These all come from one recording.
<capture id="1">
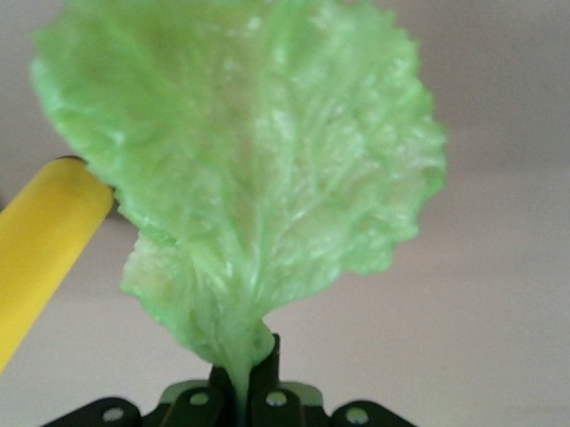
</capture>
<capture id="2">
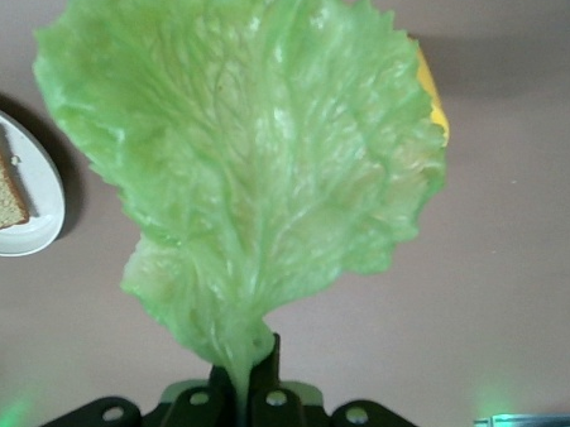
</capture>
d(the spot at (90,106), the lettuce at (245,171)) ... 40 mm
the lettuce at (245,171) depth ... 123 mm
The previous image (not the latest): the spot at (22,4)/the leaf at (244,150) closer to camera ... the leaf at (244,150)
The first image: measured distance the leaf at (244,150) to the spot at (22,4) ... 191 mm
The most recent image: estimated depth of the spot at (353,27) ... 120 mm
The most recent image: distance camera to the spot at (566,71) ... 372 mm
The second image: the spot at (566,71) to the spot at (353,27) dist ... 329 mm
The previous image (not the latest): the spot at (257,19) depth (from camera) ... 116 mm
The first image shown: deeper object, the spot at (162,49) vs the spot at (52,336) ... the spot at (52,336)
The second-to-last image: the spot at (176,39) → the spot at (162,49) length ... 4 mm
